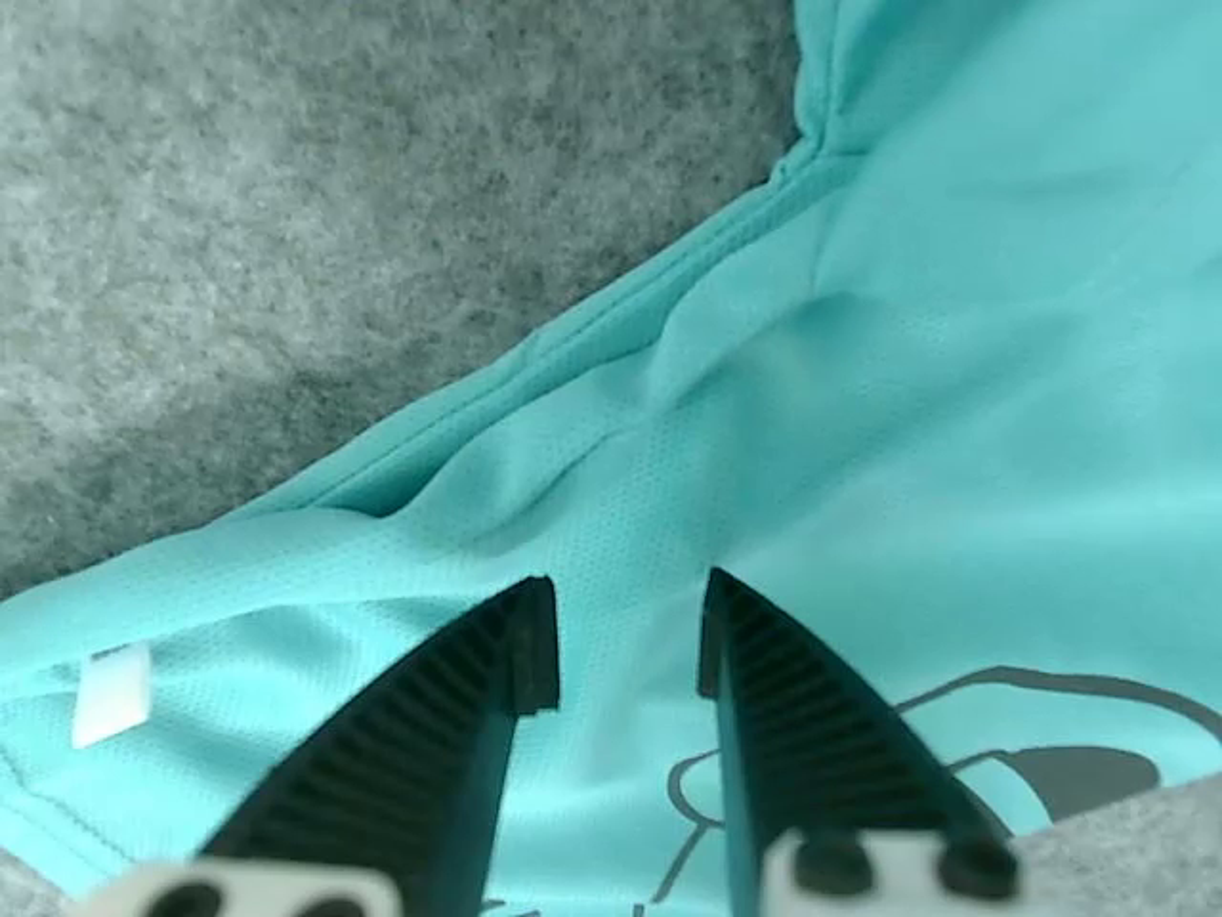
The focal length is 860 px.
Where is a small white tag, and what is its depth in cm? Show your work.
Position in the image: (117, 677)
Endpoints: (111, 650), (111, 734)
Size in the image = 734 - 650 = 84 px
Real size: about 1.2 cm
Depth = focal length * real size / size in the image = 860 * 1.2 / 84 = 12.3 cm
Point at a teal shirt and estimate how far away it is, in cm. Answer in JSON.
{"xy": [909, 392], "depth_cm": 13.0}
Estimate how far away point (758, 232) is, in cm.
12.2
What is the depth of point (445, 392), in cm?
13.6
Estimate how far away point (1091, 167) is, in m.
0.115
